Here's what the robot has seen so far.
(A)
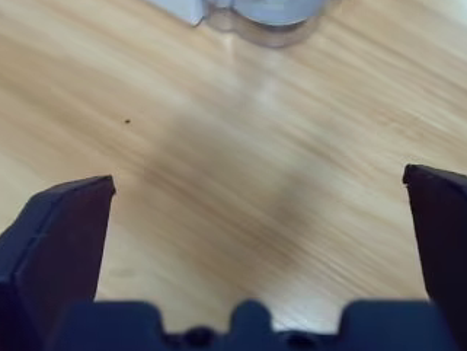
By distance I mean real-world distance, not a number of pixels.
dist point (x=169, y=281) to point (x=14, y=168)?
117 millimeters
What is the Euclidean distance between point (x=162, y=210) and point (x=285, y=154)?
82 millimeters
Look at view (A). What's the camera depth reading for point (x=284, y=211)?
257 millimeters
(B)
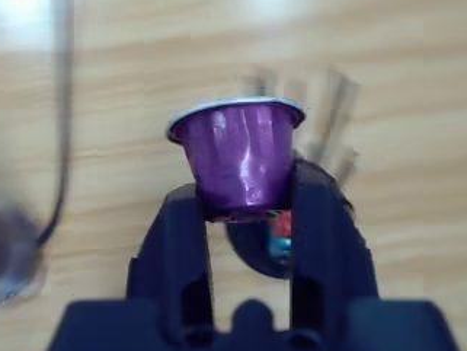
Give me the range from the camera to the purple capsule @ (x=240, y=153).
108 millimeters
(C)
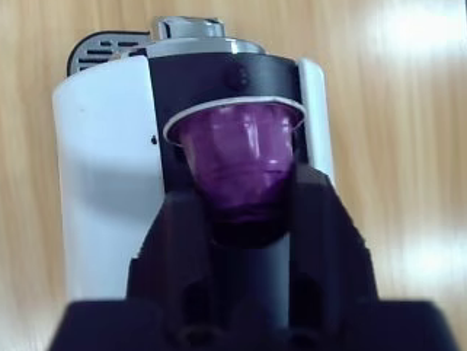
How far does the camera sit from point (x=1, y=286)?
299 millimeters
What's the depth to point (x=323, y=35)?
403 millimeters
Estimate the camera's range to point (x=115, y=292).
129 millimeters
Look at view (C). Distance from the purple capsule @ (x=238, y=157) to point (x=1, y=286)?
263 millimeters
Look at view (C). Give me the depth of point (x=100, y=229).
129 millimeters
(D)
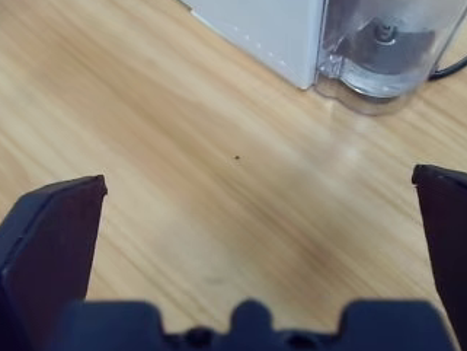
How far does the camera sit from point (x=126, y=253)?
300 millimeters
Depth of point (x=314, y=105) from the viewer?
331 millimeters
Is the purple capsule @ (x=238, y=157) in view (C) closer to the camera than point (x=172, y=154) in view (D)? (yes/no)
yes
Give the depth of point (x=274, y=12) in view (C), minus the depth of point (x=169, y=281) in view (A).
138 millimeters
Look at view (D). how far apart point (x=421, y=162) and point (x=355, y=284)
102 millimeters
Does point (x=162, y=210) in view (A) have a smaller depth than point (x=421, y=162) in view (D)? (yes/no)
yes
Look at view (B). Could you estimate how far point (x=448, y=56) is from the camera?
432 millimeters
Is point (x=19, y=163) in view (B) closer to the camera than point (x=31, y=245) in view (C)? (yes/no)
no
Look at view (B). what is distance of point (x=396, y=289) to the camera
363 millimeters
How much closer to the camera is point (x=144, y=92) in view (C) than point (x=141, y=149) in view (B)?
289 millimeters
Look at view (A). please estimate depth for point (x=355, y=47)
279 millimeters
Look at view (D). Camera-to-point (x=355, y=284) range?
277 millimeters
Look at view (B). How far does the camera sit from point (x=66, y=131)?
424 millimeters
